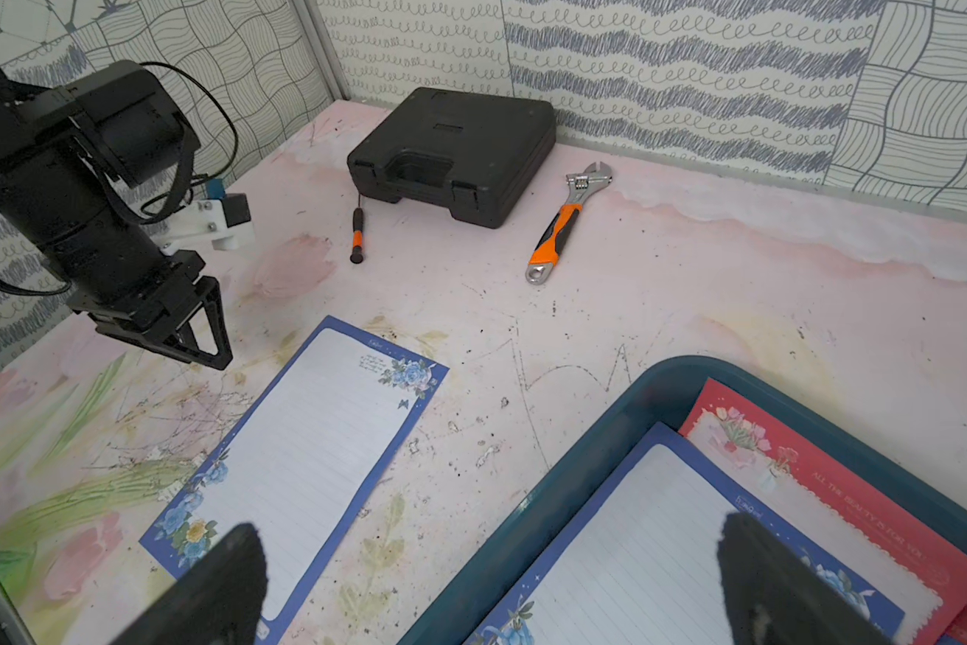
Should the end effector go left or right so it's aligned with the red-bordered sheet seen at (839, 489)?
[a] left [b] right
b
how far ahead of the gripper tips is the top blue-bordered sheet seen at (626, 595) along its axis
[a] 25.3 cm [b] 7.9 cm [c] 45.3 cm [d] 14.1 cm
d
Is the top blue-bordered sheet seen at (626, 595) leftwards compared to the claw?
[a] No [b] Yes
a
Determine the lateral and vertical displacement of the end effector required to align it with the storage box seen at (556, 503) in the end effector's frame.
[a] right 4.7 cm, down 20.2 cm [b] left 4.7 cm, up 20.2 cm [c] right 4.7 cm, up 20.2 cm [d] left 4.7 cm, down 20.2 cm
a
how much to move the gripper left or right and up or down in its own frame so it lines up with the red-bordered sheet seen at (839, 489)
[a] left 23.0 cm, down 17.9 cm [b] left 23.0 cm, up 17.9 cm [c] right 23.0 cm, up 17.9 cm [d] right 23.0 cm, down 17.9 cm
d
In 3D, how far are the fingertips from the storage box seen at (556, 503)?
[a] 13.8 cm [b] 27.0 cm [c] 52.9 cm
b
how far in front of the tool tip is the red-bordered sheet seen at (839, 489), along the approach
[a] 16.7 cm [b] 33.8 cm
a
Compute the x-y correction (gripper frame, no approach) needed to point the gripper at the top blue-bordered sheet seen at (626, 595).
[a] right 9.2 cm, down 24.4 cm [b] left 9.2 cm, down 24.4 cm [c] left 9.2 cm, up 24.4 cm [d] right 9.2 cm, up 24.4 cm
a
